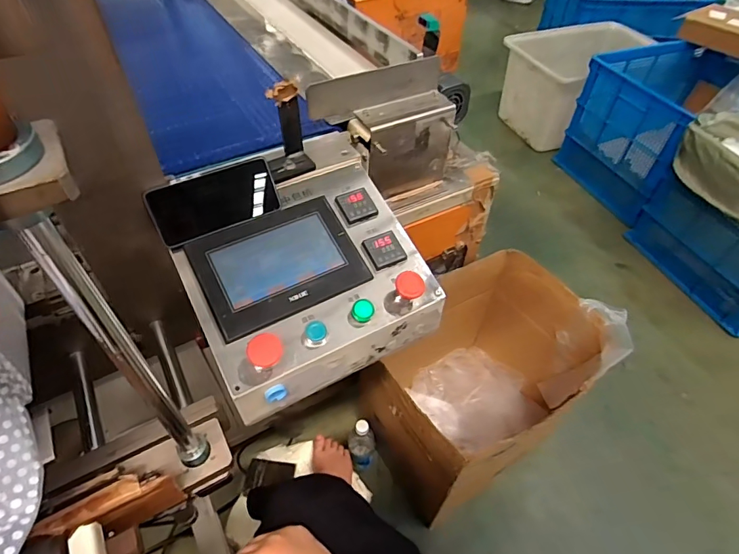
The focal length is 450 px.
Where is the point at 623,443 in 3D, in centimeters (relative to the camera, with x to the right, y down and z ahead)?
(79.8, 52.2, 139.7)

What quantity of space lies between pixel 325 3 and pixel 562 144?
1.595 meters

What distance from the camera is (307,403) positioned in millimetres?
1103

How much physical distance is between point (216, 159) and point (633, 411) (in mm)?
1431

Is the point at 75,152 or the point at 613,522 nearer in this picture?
the point at 75,152

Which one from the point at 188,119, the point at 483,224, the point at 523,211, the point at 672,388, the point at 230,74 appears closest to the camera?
the point at 188,119

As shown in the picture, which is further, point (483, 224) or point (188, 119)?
point (483, 224)

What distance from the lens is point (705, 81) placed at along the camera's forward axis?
2249mm

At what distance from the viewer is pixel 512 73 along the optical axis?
2289 mm

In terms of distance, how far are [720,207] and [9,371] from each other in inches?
75.24

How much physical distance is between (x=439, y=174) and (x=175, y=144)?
0.482 m

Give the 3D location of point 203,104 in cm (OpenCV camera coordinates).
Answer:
(-29.9, -31.1, 80.1)

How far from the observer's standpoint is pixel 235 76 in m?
0.882

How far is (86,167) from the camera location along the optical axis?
1.630 feet

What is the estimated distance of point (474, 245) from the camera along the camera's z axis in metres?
1.090

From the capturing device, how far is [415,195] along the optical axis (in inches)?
34.09

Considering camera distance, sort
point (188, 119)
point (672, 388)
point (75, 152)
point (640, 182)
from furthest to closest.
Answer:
point (640, 182) > point (672, 388) > point (188, 119) > point (75, 152)

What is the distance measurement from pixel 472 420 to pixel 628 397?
0.565 metres

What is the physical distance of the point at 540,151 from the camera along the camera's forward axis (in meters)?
2.329

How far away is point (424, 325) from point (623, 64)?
1934mm

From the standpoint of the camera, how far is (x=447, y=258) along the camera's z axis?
1.043m

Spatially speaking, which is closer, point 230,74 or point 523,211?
point 230,74

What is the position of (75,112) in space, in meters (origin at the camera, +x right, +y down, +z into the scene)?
(-0.304, -0.170, 0.461)
